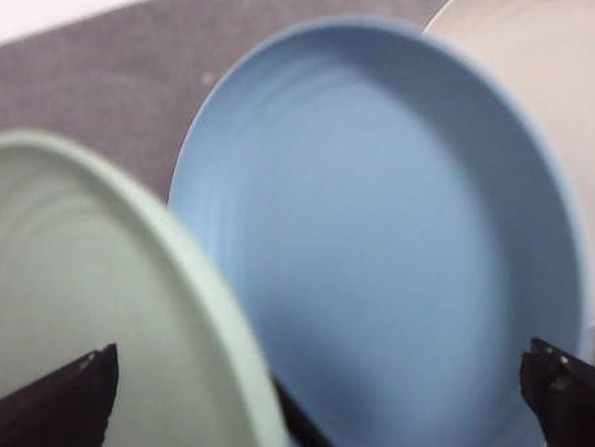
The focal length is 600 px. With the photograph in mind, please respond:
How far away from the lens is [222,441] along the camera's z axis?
6.47 inches

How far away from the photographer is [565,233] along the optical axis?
18.7 centimetres

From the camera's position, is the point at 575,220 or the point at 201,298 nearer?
the point at 201,298

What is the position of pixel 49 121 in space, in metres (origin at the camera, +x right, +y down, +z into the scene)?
(-0.187, -0.077, 0.469)

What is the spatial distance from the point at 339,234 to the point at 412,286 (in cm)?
4.3

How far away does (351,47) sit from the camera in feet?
0.82

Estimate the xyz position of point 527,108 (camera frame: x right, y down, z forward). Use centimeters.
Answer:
(13.6, -6.8, 35.3)

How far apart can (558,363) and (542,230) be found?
11.0 centimetres

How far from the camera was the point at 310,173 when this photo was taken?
0.28 meters

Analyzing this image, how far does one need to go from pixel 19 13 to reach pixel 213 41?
0.16m

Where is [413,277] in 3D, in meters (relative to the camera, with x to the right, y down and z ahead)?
(0.048, 0.022, 0.247)

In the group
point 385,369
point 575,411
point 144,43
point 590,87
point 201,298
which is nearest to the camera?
point 575,411

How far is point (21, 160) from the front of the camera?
0.691 ft

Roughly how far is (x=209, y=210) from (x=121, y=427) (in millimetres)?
214

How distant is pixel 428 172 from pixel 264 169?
0.281 feet

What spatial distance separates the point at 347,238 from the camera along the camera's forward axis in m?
0.27

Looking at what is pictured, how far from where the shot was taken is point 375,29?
0.769 feet

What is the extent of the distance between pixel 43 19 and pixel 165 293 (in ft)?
1.43

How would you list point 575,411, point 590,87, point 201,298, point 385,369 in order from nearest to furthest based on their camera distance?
1. point 575,411
2. point 201,298
3. point 385,369
4. point 590,87

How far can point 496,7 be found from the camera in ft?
1.15

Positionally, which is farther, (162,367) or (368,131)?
(368,131)

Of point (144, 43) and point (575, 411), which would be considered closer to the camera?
point (575, 411)

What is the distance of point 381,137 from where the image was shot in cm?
25.6
